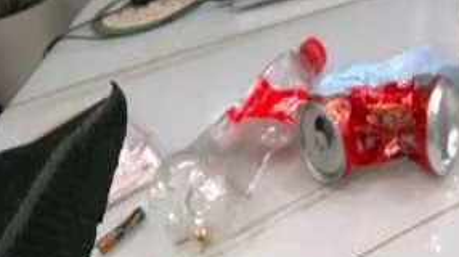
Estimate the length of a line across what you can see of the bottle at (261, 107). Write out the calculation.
True size ≈ 21.9 cm
Edges: (168, 233), (313, 38)
Size in pixels = √((313 − 168)² + (233 − 38)²) = 243 px
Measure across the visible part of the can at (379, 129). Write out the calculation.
True size ≈ 12.6 cm
Edges: (298, 134), (455, 125)
Size in pixels = √((455 − 298)² + (134 − 125)²) = 157 px
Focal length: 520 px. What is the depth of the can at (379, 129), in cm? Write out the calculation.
Depth = focal length × true size ÷ size in pixels = 520 × 12.6 ÷ 157 = 41.7 cm
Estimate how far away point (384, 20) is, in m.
0.658
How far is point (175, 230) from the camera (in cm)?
41.5
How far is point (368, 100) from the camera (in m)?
0.421
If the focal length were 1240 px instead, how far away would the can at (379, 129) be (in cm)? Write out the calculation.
Depth = focal length × true size ÷ size in pixels = 1240 × 12.6 ÷ 157 = 99.5 cm
